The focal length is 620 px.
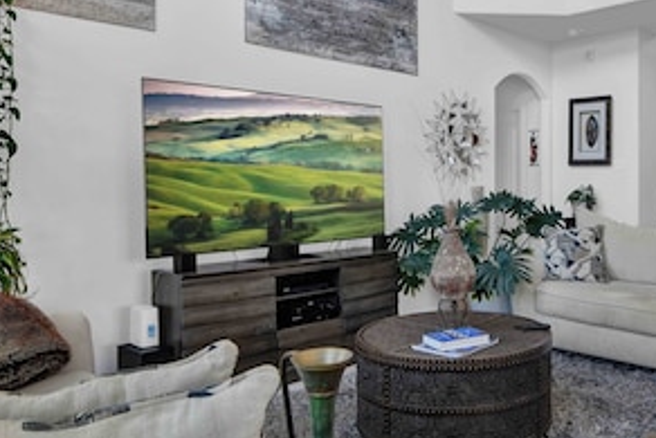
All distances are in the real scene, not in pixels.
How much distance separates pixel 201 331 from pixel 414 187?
2256 mm

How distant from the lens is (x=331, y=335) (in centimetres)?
411

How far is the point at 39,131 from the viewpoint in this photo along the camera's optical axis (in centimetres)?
355

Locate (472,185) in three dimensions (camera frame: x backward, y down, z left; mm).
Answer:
(-5608, -313, -1354)

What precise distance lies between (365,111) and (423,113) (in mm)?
758

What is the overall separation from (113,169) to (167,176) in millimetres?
268

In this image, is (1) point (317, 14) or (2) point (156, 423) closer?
(2) point (156, 423)

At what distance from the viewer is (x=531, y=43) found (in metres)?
6.16

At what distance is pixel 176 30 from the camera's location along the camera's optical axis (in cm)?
396

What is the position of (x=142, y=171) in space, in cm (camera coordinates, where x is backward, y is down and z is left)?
(-382, -28, 98)

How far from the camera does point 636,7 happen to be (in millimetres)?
4970

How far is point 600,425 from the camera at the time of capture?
268 cm

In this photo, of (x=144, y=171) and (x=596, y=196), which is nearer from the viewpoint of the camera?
(x=144, y=171)

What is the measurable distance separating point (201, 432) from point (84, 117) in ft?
9.70

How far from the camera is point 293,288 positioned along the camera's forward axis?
4020mm

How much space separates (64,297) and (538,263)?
2764mm

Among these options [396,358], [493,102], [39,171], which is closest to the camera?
[396,358]

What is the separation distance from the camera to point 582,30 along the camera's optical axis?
5.84 meters

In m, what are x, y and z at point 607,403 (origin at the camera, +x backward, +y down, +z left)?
(-2.94, 0.92, -1.39)

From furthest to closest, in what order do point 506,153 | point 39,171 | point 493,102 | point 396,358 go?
point 506,153
point 493,102
point 39,171
point 396,358

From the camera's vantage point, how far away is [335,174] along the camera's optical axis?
14.9 ft

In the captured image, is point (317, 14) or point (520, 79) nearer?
point (317, 14)

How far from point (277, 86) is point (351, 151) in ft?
2.28
